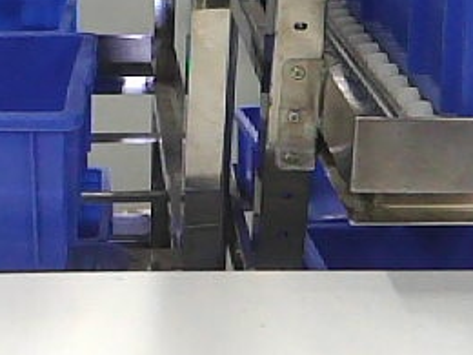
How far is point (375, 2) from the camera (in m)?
1.041
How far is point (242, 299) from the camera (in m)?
0.812
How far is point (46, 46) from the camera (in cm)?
118.5
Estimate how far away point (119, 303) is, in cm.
81.0
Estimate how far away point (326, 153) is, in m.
0.908
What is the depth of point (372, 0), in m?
1.047
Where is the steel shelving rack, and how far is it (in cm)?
(377, 166), 77.0 cm
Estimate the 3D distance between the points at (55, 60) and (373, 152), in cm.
53.6
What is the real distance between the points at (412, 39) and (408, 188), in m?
0.166
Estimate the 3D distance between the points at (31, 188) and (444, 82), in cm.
40.7
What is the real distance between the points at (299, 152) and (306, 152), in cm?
0.7
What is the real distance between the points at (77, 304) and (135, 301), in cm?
5.3
